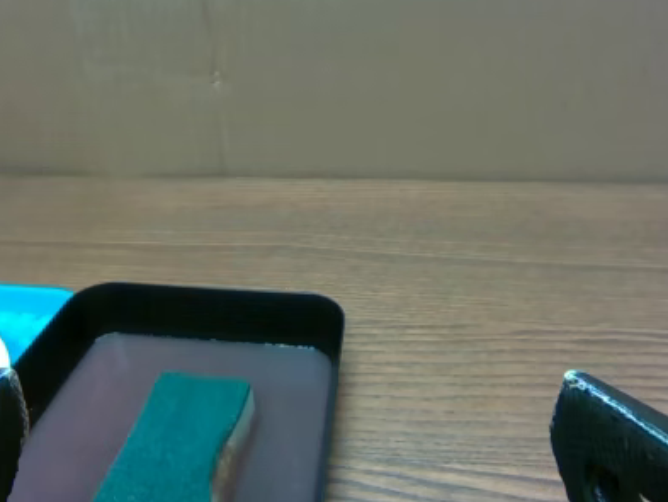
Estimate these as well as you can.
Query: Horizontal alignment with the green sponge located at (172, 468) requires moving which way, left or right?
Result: left
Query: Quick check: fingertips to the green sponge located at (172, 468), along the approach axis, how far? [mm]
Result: 108
